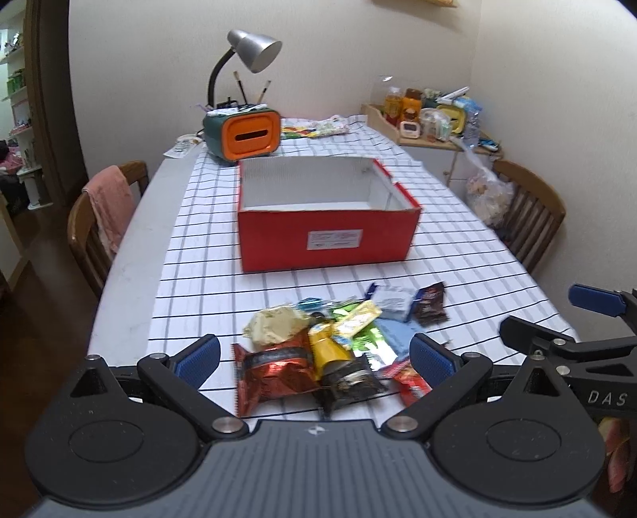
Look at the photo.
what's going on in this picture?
a robot's dark gripper arms are in front of a table with a checked cloth, a pile of wrapped sweets, an open red box and a lamp.

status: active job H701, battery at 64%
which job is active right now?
job H701

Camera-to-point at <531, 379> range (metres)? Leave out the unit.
0.072

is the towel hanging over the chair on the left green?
no, the cloth on that chair is pink.

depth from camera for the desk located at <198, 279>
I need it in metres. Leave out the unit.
0.433

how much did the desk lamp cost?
can't tell from the photo

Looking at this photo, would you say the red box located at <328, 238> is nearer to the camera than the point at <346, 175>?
yep

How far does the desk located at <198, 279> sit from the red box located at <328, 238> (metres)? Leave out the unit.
0.206

